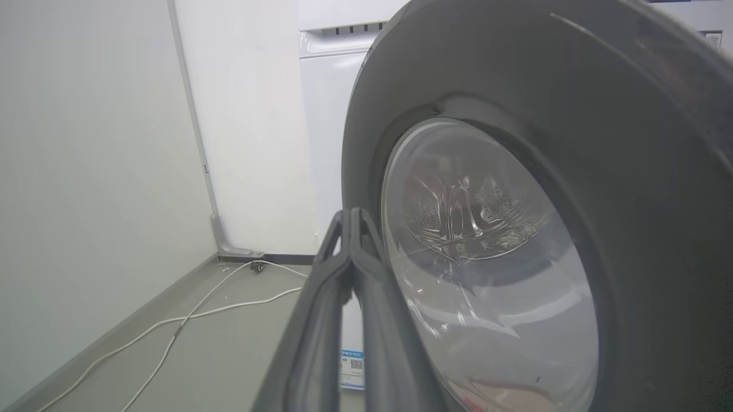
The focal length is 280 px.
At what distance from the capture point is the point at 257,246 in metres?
1.285

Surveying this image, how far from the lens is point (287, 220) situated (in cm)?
121.2

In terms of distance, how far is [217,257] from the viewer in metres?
1.293

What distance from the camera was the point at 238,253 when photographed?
127.6 centimetres

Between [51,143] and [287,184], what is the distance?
2.237ft

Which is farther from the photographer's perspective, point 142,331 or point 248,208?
point 248,208

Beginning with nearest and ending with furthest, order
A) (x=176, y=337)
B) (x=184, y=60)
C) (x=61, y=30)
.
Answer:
(x=61, y=30) → (x=176, y=337) → (x=184, y=60)

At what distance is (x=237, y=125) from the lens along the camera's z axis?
43.57 inches

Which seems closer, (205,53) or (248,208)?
(205,53)

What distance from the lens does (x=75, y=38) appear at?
27.14 inches

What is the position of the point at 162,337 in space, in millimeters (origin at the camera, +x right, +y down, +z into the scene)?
(-657, 463, 891)

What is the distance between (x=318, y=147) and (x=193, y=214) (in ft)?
2.973

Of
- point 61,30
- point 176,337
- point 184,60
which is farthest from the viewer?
point 184,60

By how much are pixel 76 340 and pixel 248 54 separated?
1025 millimetres

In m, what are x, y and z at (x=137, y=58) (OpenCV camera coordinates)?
(-0.722, -0.439, 0.866)

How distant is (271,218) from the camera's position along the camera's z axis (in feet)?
4.016

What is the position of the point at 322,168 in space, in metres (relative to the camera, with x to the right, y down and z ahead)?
(-0.073, -0.049, 0.493)

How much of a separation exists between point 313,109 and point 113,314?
36.39 inches

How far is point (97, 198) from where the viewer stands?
2.534 ft

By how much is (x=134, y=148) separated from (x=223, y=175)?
348 millimetres

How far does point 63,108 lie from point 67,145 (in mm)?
93

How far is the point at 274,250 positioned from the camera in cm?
127.9

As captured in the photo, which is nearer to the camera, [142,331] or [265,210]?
[142,331]
